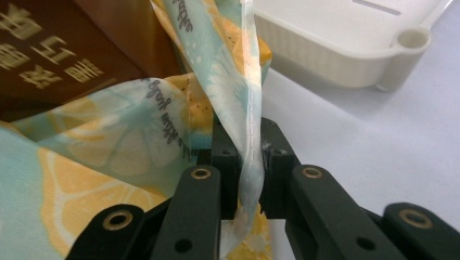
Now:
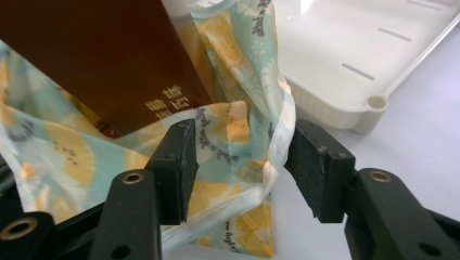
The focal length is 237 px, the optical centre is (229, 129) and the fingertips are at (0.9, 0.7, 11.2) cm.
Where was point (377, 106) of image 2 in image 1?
[412, 45]
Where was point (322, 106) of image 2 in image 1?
[329, 58]
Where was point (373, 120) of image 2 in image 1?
[406, 68]
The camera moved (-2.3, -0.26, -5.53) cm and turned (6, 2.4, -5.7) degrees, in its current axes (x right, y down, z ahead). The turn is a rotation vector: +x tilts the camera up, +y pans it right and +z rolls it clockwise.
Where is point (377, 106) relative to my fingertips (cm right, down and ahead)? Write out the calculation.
Same point in image 1: (412, 45)
Lens distortion: small
Without the rotation = (412, 45) rotated by (-6, -2.4, 5.7) degrees = (398, 91)
Disparity in x = 398 - 377 = 21 px
Pixels from centre = 398 - 229 = 169 px
Depth = (focal length × move right - pixels from centre × move ahead) / disparity = (237 × (-2.3) - 169 × (-5.53)) / 21 = (-545.1 - (-934.57)) / 21 = 389.47 / 21 = 18.5 cm
Right of the camera = (x - centre x) × depth / focal length = (377 - 229) × 18.5 / 237 = 11.6 cm
Down from the camera = (y - centre y) × depth / focal length = (106 - 129) × 18.5 / 237 = -1.8 cm
Offset = (right, down, depth) - fingertips = (11.6, -1.8, 18.5) - (0.9, 0.7, 11.2) = (10.7, -2.5, 7.3) cm
Between the fingers? no
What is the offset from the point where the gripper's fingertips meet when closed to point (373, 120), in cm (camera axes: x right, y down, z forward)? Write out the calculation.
Same point in image 1: (406, 68)
Lens distortion: small
Without the rotation = (406, 68) rotated by (-6, -2.4, 5.7) degrees = (392, 112)
Disparity in x = 392 - 373 = 19 px
Pixels from centre = 392 - 229 = 163 px
Depth = (focal length × move right - pixels from centre × move ahead) / disparity = (237 × (-2.3) - 163 × (-5.53)) / 19 = (-545.1 - (-901.39)) / 19 = 356.29 / 19 = 18.8 cm
Right of the camera = (x - centre x) × depth / focal length = (373 - 229) × 18.8 / 237 = 11.4 cm
Down from the camera = (y - centre y) × depth / focal length = (120 - 129) × 18.8 / 237 = -0.7 cm
Offset = (right, down, depth) - fingertips = (11.4, -0.7, 18.8) - (0.9, 0.7, 11.2) = (10.5, -1.4, 7.6) cm
Between the fingers? no
